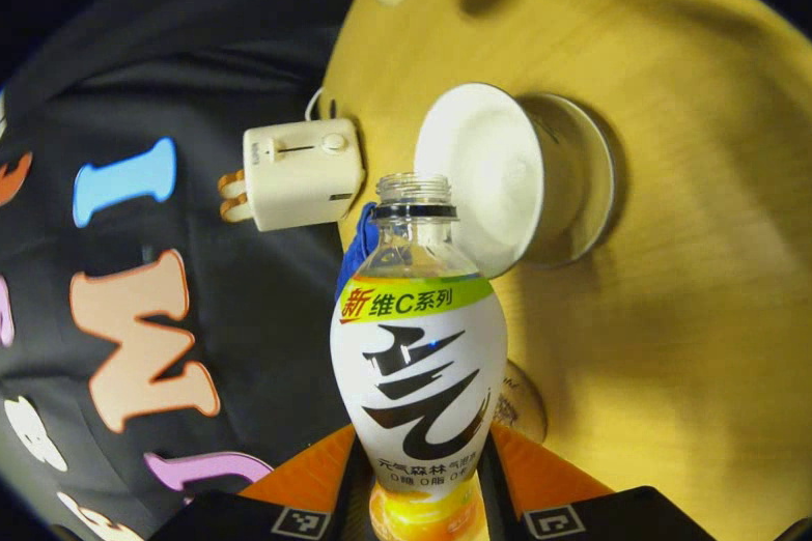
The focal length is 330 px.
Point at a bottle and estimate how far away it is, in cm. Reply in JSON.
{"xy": [419, 338], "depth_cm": 8.0}
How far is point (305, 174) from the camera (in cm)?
38.8
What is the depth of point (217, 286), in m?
0.569
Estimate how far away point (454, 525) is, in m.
0.111
